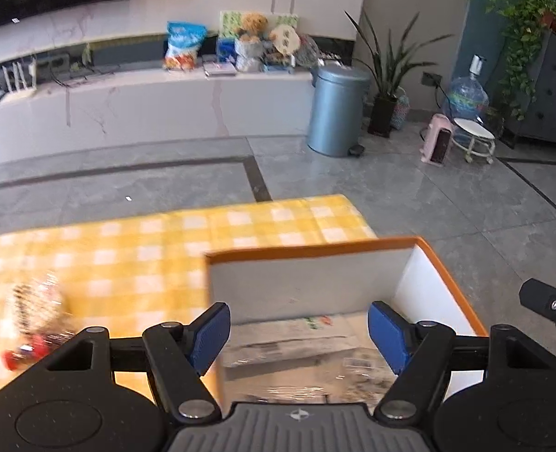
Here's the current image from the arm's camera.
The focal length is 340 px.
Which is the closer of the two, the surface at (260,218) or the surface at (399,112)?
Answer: The surface at (260,218)
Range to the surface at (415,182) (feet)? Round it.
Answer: 5 ft
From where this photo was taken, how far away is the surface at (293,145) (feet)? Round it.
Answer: 5 ft
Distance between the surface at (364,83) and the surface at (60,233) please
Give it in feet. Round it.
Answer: 4 ft
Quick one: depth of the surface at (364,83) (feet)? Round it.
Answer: 4 ft
